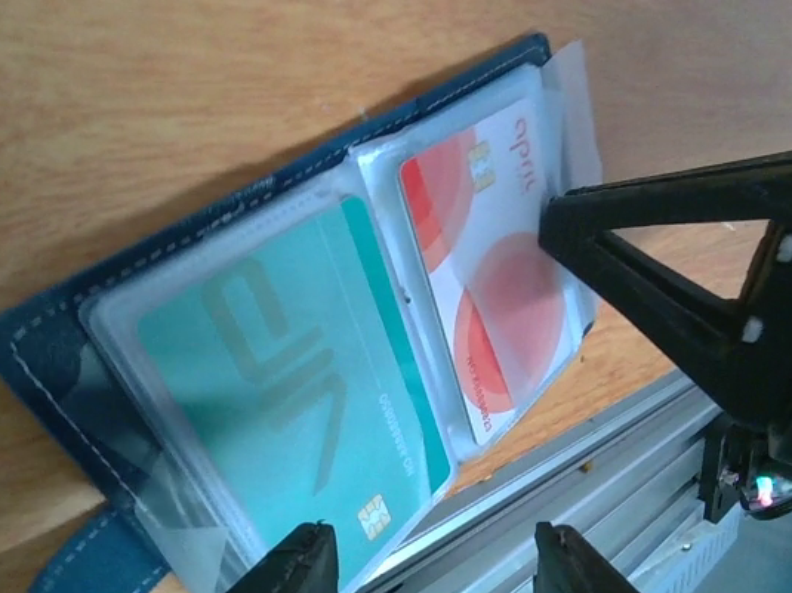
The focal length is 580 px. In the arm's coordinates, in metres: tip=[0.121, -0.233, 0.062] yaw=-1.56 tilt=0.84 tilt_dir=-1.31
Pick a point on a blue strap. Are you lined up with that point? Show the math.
Blue strap: pixel (92, 584)
Spot straight below the gripper: (290, 471)
Error right in the picture ≈ -0.037 m
Error up in the picture ≈ -0.015 m
Picture right, in the arm's axes = (cos(yaw), sin(yaw)) = (cos(-1.56), sin(-1.56)) = (0.011, -1.000)
Picture up, in the arm's axes = (-sin(yaw), cos(yaw)) = (1.000, 0.011)
Move = error right · picture right + error up · picture up = -0.037 · (0.011, -1.000) + (-0.015) · (1.000, 0.011) = (-0.015, 0.037) m
Target = tip + move = (0.121, -0.233) + (-0.015, 0.037) = (0.106, -0.196) m
Distance to move = √((-0.015)² + 0.037²) = 0.040 m
Lined up (within 0.02 m)? 0.040 ≥ 0.02, so no
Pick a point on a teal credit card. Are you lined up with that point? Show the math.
Teal credit card: pixel (283, 358)
Spot straight below the gripper: (290, 471)
Error right in the picture ≈ 0.000 m
Error up in the picture ≈ 0.025 m
Picture right, in the arm's axes = (cos(yaw), sin(yaw)) = (cos(-1.56), sin(-1.56)) = (0.011, -1.000)
Picture up, in the arm's axes = (-sin(yaw), cos(yaw)) = (1.000, 0.011)
Move = error right · picture right + error up · picture up = 0.000 · (0.011, -1.000) + 0.025 · (1.000, 0.011) = (0.025, 0.000) m
Target = tip + move = (0.121, -0.233) + (0.025, 0.000) = (0.146, -0.233) m
Distance to move = √(0.025² + 0.000²) = 0.025 m
Lined up (within 0.02 m)? 0.025 ≥ 0.02, so no
